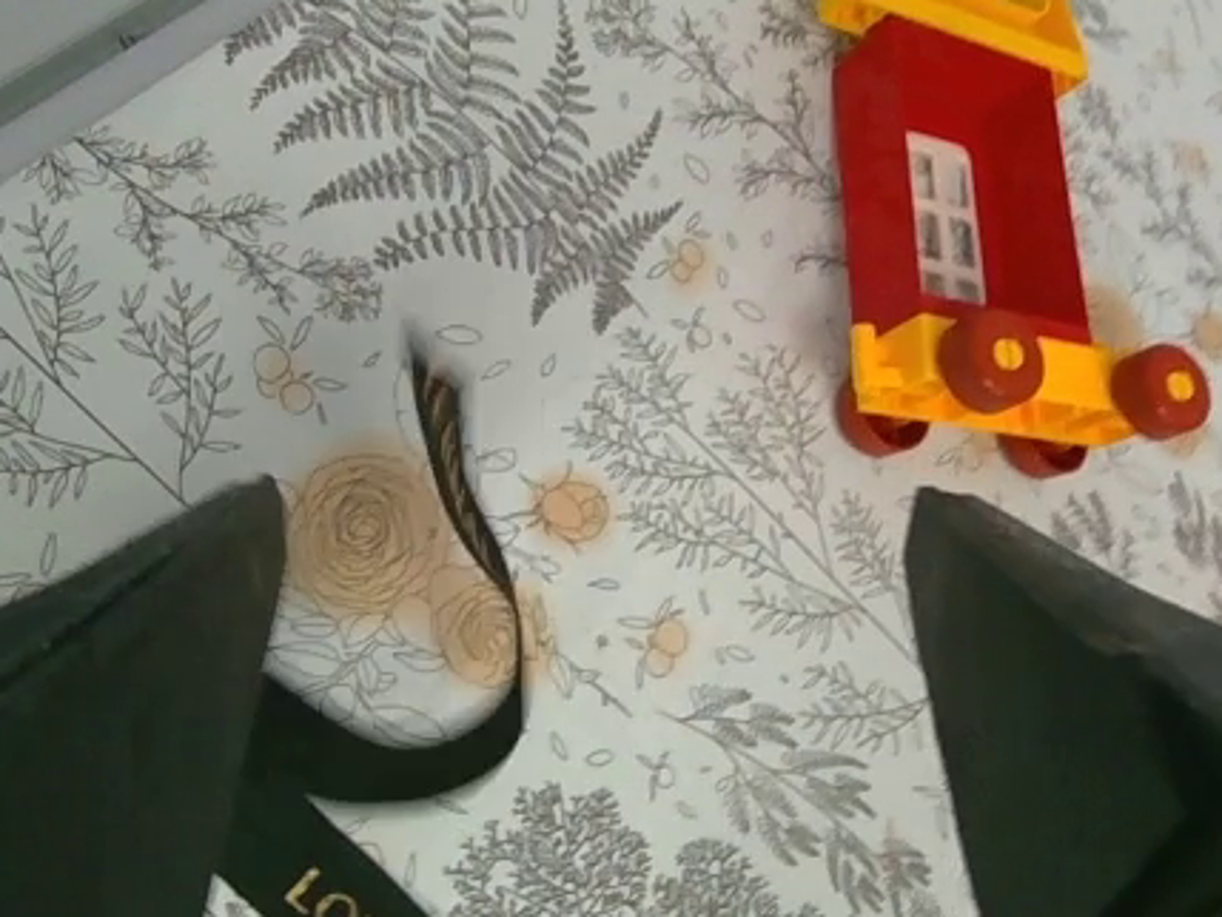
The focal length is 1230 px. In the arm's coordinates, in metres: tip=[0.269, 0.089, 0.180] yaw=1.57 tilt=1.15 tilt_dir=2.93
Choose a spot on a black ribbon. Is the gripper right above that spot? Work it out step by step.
Black ribbon: at (311, 881)
Spot straight below the gripper: (308, 585)
Gap right in the image ≈ 0.004 m
Gap up in the image ≈ -0.068 m
Image right, in the arm's axes = (cos(yaw), sin(yaw)) = (cos(1.57), sin(1.57)) = (0.001, 1.000)
Image up, in the arm's axes = (-sin(yaw), cos(yaw)) = (-1.000, 0.001)
Move = gap right × image right + gap up × image up = 0.004 × (0.001, 1.000) + (-0.068) × (-1.000, 0.001) = (0.068, 0.004) m
Goal = tip + move = (0.269, 0.089) + (0.068, 0.004) = (0.337, 0.093) m
Length of the move = √(0.068² + 0.004²) = 0.068 m
Lined up (within 0.02 m)? 0.068 ≥ 0.02, so no
